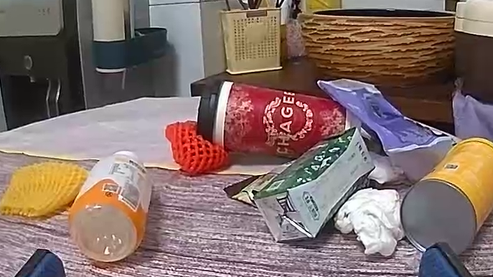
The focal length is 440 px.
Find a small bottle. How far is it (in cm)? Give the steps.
Pixel: (110, 208)
Edges: (74, 200), (147, 212)
Size in the image = √((147 - 74)² + (212 - 200)²) = 74 px
True size ≈ 5.7 cm
Depth = focal length × true size / size in the image = 440 × 5.7 / 74 = 33.9 cm
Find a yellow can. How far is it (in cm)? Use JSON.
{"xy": [445, 208], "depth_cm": 30.8}
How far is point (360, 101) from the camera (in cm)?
50.2
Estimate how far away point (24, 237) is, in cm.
36.7
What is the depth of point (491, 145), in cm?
36.5
